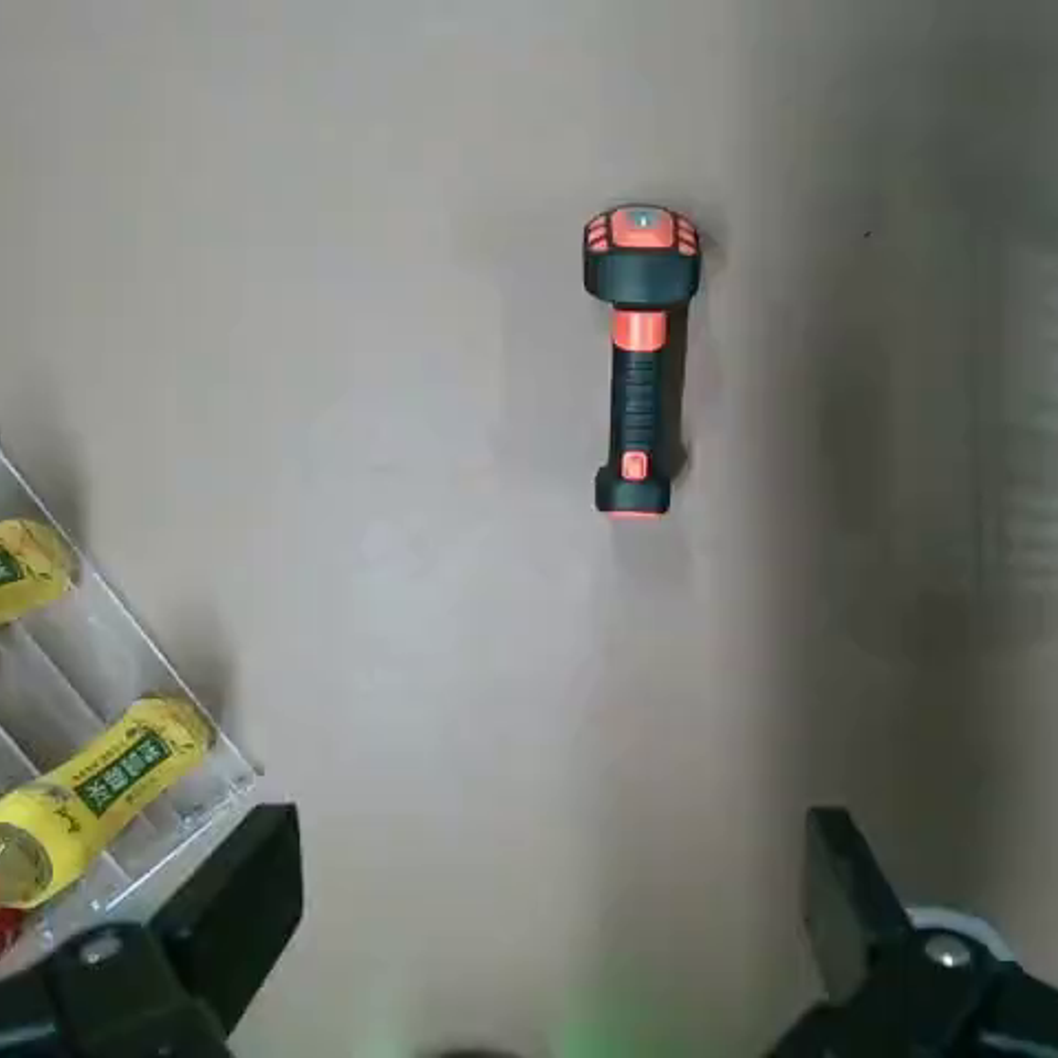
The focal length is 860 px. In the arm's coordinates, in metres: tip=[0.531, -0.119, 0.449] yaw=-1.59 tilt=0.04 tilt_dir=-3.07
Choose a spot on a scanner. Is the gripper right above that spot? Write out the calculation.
Scanner: at (631, 366)
Where the gripper would land: (599, 504)
Gap right in the image ≈ 0.021 m
Gap up in the image ≈ 0.092 m
Image right, in the arm's axes = (cos(yaw), sin(yaw)) = (cos(-1.59), sin(-1.59)) = (-0.019, -1.000)
Image up, in the arm's axes = (-sin(yaw), cos(yaw)) = (1.000, -0.019)
Move = gap right × image right + gap up × image up = 0.021 × (-0.019, -1.000) + 0.092 × (1.000, -0.019) = (0.092, -0.023) m
New position = tip + move = (0.531, -0.119) + (0.092, -0.023) = (0.623, -0.142) m
Length of the move = √(0.092² + (-0.023)²) = 0.095 m
Lined up (within 0.02 m)? 0.095 ≥ 0.02, so no
